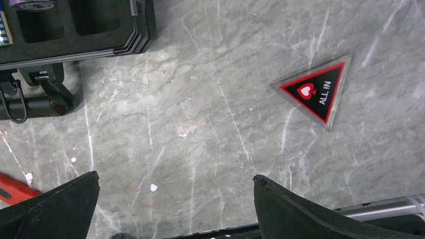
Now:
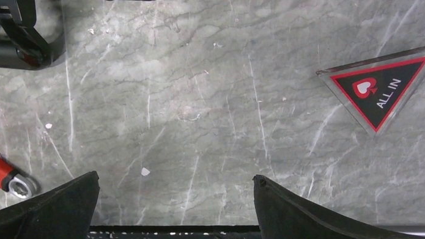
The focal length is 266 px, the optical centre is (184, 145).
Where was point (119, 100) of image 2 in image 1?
[127, 130]
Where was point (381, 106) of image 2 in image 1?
[323, 103]
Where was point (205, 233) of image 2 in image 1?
[212, 238]
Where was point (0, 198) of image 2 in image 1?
hidden
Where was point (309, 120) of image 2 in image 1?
[274, 123]
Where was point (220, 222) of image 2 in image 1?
[222, 224]
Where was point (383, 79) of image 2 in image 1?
[318, 82]
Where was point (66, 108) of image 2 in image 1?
[86, 143]
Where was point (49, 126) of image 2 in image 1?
[74, 159]
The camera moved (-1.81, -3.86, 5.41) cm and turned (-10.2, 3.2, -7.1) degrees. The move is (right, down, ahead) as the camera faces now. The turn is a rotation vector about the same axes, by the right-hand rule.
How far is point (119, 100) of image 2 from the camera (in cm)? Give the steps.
In image 1: (127, 130)
Lens distortion: small
With the camera's turn undone = (127, 130) rotated by (10.2, -3.2, 7.1) degrees = (115, 73)
Shift in y = 73 - 100 = -27 px
Pixels from centre = 73 - 145 = -72 px
Depth = (focal length * move down - pixels from centre * move ahead) / shift = (266 * (-3.86) - (-72) * 5.41) / (-27) = (-1026.76 - (-389.52)) / (-27) = -637.24 / (-27) = 23.6 cm
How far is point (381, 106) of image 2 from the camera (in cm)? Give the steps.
In image 1: (323, 103)
Lens distortion: small
With the camera's turn undone = (323, 103) rotated by (10.2, -3.2, 7.1) degrees = (317, 72)
Shift in x = 317 - 381 = -64 px
Pixels from centre = 317 - 184 = 133 px
Depth = (focal length * move right - pixels from centre * move ahead) / shift = (266 * (-1.81) - 133 * 5.41) / (-64) = (-481.46 - 719.53) / (-64) = -1200.99 / (-64) = 18.8 cm
